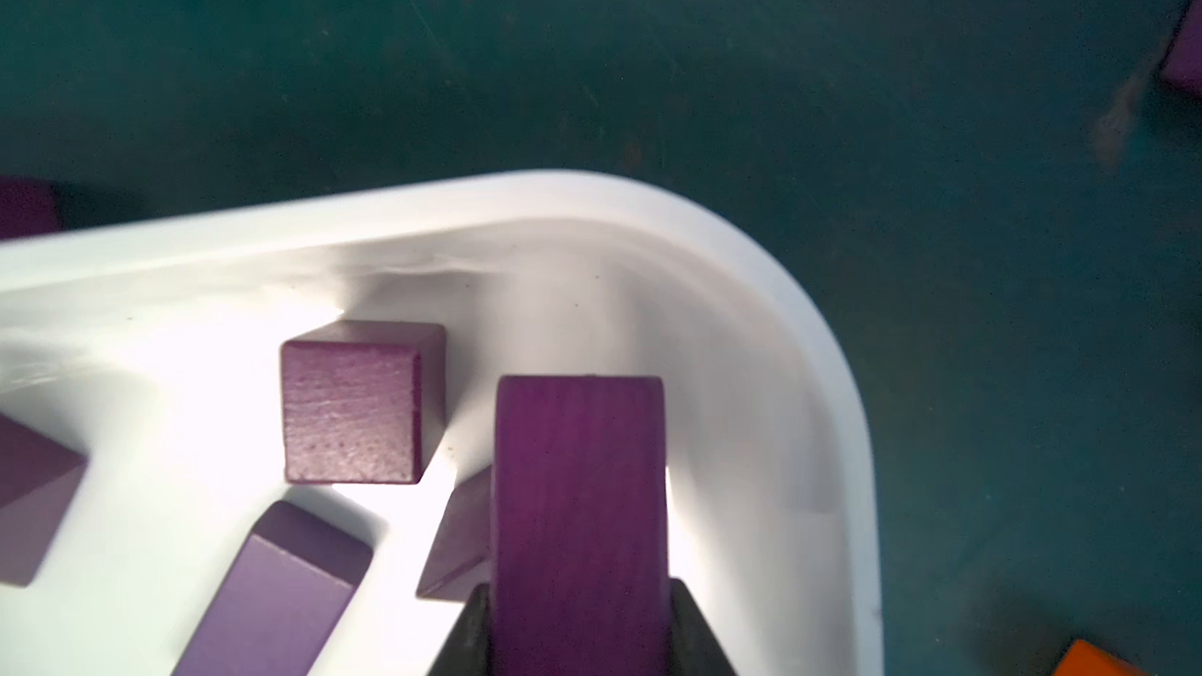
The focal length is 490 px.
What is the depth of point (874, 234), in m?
0.136
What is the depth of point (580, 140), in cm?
12.7
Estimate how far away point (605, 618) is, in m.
0.078
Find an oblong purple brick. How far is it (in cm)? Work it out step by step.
Position in the image: (578, 501)
Edges: (490, 586), (669, 586)
Span in the image = 669 - 490 = 179 px
Actual span ≈ 2.9 cm
Depth = focal length * actual span / span in the image = 490 * 2.9 / 179 = 7.9 cm
